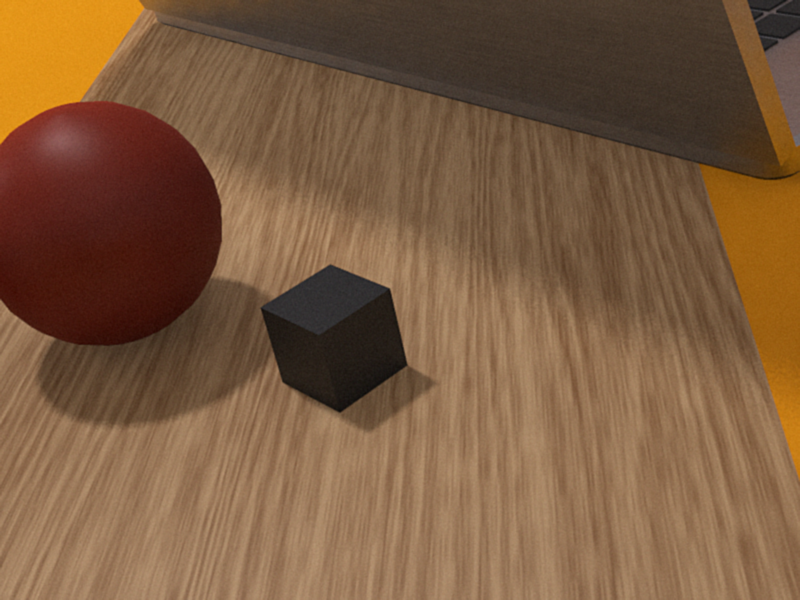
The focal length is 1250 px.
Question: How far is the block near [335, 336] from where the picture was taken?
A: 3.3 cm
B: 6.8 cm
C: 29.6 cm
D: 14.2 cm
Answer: C

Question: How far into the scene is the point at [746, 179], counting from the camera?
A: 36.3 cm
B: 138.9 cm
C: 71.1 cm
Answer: A

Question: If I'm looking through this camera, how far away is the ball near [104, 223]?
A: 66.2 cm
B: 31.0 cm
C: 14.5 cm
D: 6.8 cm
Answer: B

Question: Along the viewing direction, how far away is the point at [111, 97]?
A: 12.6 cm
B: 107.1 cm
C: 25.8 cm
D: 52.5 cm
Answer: D

